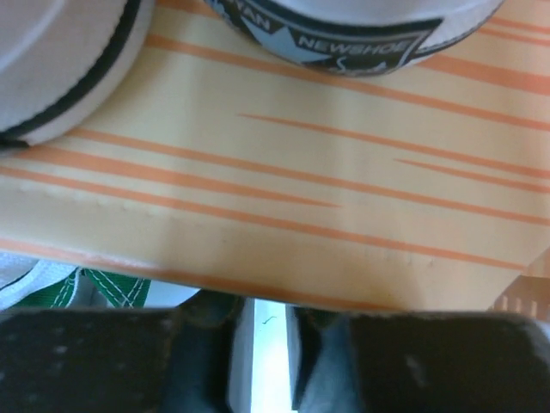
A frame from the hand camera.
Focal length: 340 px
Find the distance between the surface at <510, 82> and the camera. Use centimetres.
6.8 cm or so.
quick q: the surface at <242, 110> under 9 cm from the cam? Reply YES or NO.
YES
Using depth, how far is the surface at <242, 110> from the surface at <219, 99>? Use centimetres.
Looks like 0.5 cm.
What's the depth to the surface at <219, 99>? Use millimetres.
It's about 60 mm away.
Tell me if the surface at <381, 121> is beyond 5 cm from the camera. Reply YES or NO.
YES
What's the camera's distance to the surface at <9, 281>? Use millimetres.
106 mm, roughly.
